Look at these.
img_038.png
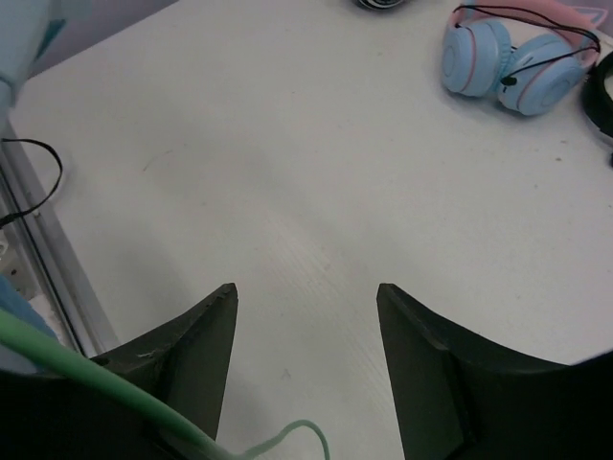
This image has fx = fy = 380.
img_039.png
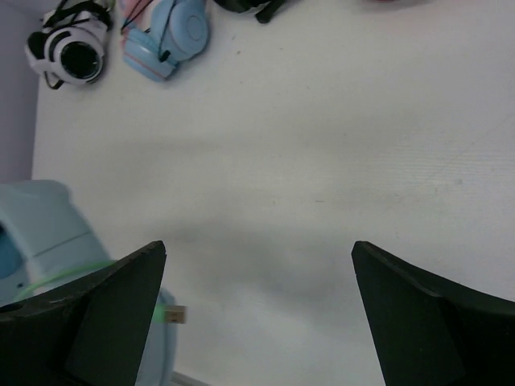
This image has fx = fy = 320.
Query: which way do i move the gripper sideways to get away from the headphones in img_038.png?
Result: left
